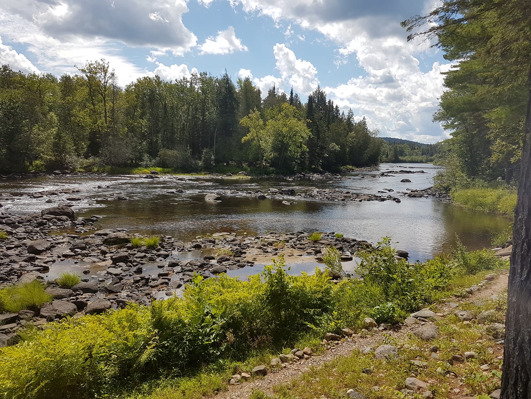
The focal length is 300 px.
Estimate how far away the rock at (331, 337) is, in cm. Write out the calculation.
Opposite edges: (324, 337), (340, 336)
Real size: about 38.6 cm
Size in the image = sqrt((340 - 324)^2 + (337 - 336)^2) = 16 px
Distance = focal length * real size / size in the image = 300 * 38.6 / 16 = 723.8 cm
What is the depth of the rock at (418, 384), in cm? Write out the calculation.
Opposite edges: (404, 381), (428, 388)
Real size: about 38.4 cm
Size in the image = sqrt((428 - 404)^2 + (388 - 381)^2) = 25 px
Distance = focal length * real size / size in the image = 300 * 38.4 / 25 = 460.8 cm
